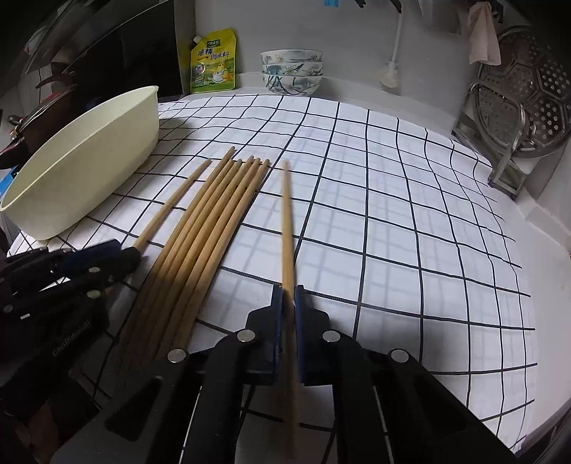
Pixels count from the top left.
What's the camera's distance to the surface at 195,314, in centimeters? Approx. 11.8 centimeters.
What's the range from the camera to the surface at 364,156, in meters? Approx. 0.233 meters.
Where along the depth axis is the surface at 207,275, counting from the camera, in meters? Approx. 0.132 meters.
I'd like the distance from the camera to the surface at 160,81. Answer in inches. Approx. 14.9 inches.
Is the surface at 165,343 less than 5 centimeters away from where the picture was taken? No.
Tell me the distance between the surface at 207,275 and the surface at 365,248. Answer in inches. Approx. 4.4 inches.
